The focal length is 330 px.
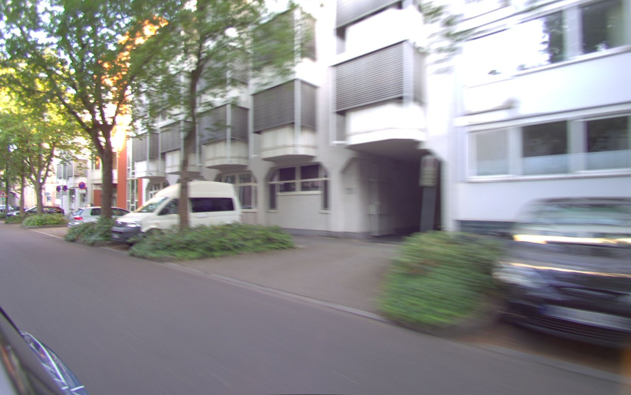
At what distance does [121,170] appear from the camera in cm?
2953

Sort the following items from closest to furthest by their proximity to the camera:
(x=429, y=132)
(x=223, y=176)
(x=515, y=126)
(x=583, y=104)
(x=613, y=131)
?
(x=583, y=104) → (x=515, y=126) → (x=429, y=132) → (x=613, y=131) → (x=223, y=176)

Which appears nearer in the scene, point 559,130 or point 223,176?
point 559,130

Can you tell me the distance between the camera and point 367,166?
13376 millimetres

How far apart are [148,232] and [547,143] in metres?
14.9

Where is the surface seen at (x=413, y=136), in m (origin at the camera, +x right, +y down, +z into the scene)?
(3.25, -1.84, 10.37)

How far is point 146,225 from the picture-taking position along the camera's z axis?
36.6 feet

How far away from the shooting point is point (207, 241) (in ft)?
31.4

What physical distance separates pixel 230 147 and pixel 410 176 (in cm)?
918

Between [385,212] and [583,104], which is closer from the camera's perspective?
[583,104]

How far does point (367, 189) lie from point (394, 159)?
9.15 feet

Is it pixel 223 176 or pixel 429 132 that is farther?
pixel 223 176

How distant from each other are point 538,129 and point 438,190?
8.32 metres

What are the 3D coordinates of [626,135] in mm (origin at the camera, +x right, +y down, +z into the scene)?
(10367, -1924, 10743)

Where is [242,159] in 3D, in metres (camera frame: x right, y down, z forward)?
(-3.48, -1.85, 16.86)

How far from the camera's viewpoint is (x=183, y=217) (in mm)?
10072

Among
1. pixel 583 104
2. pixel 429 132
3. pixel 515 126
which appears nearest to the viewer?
pixel 583 104

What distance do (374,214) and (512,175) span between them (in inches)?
212

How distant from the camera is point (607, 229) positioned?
18.0ft

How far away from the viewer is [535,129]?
36.6 feet

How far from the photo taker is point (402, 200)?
15702 millimetres

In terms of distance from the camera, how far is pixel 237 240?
977 centimetres

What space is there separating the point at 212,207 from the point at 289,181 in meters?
3.68
